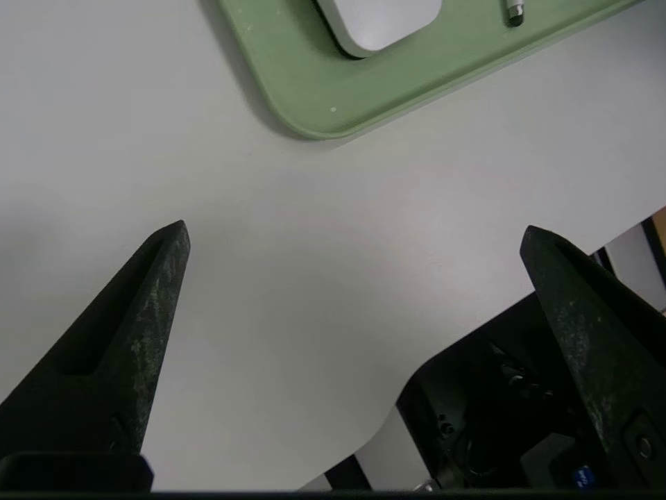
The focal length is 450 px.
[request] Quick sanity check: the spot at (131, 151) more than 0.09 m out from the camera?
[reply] yes
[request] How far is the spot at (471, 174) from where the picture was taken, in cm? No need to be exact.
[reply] 28 cm
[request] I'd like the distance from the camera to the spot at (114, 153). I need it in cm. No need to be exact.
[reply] 21 cm
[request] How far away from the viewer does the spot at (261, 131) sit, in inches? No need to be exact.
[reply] 9 in
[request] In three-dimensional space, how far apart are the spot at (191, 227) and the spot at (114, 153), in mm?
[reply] 51 mm
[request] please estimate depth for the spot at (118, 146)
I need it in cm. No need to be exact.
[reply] 21 cm
